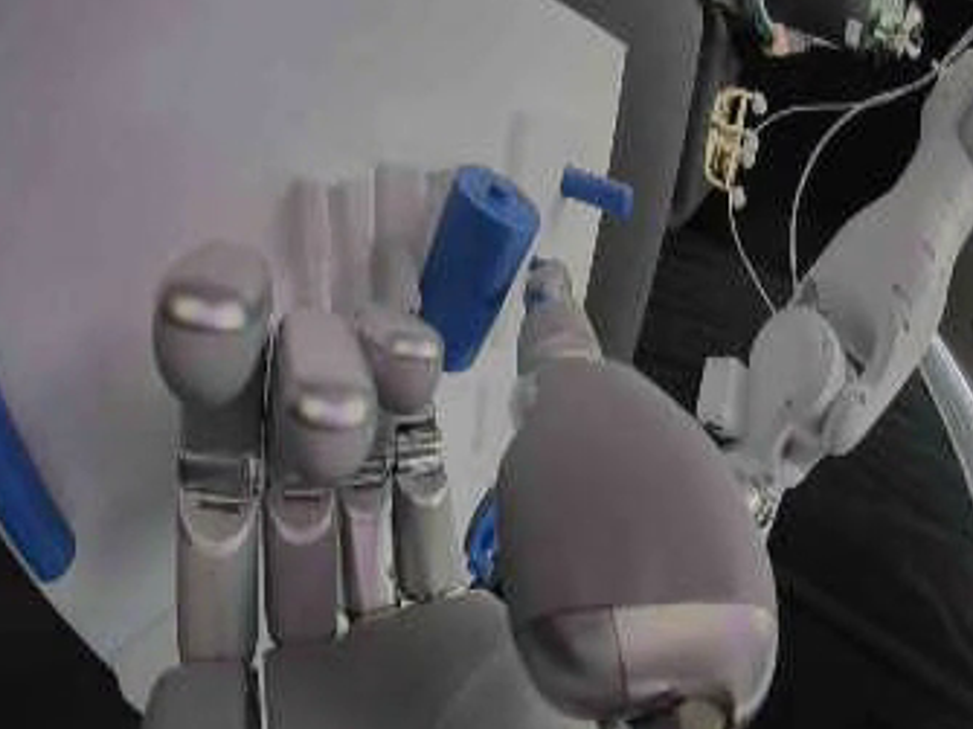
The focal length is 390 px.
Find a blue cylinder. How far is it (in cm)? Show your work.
Pixel: (471, 265)
Opposite edges: (430, 250), (508, 289)
Size in the image = √((508 - 430)² + (289 - 250)²) = 87 px
True size ≈ 3.0 cm
Depth = focal length · true size / size in the image = 390 · 3.0 / 87 = 13.4 cm
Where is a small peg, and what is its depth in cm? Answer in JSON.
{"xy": [596, 196], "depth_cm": 20.4}
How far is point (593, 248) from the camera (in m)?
0.321
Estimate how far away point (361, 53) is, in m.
0.101
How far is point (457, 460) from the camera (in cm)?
23.7
